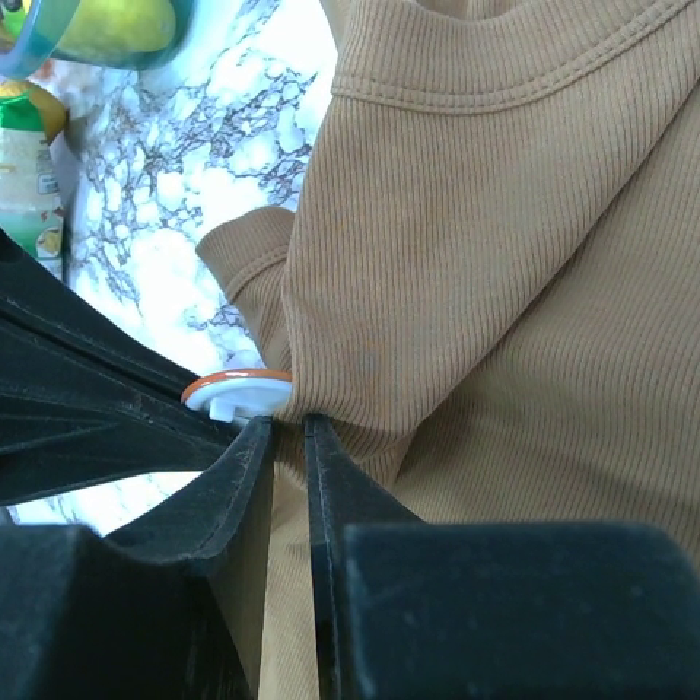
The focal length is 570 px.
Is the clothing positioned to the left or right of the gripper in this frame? right
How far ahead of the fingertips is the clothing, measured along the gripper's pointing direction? 2.3 centimeters
